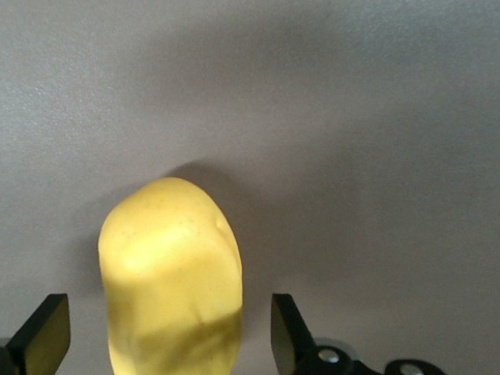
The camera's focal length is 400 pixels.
The distance from the fingertips to the smooth oblong yellow potato at (168, 249) is 1.9in.
